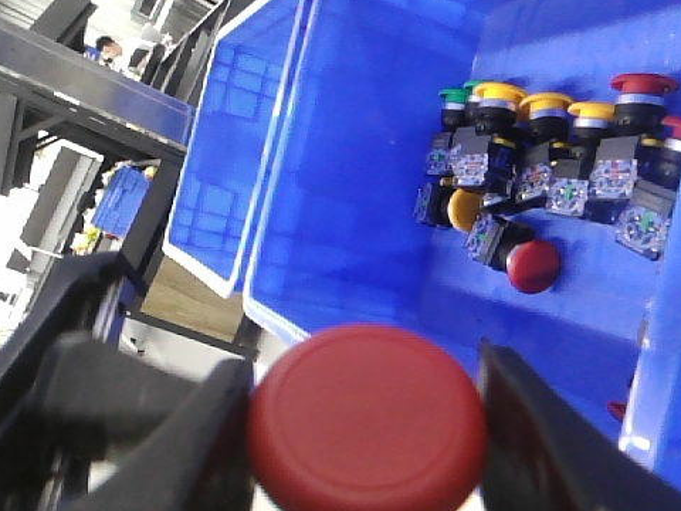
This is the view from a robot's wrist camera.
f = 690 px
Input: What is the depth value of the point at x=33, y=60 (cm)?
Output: 96.9
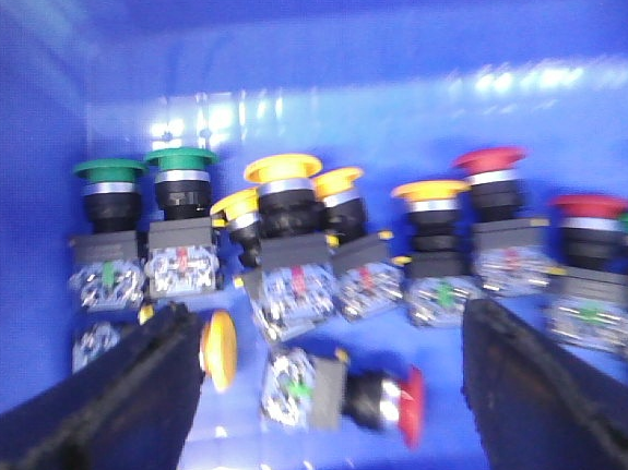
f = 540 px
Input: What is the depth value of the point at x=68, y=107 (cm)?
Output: 29.2
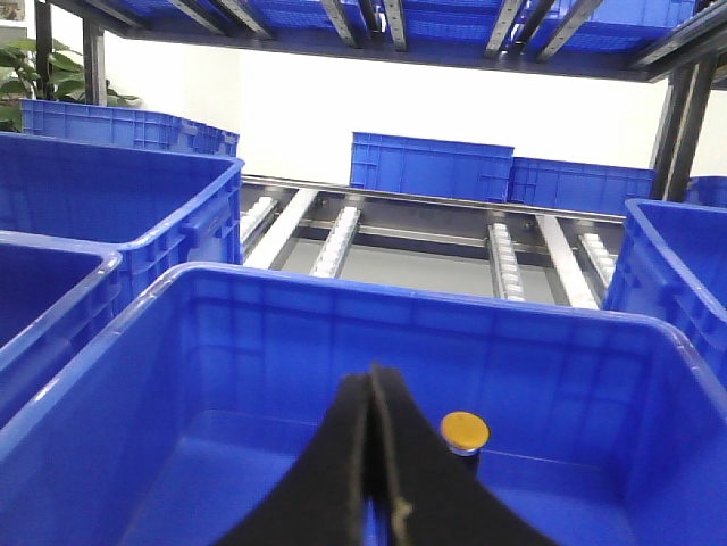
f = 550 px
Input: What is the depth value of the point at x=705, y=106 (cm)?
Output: 163.8
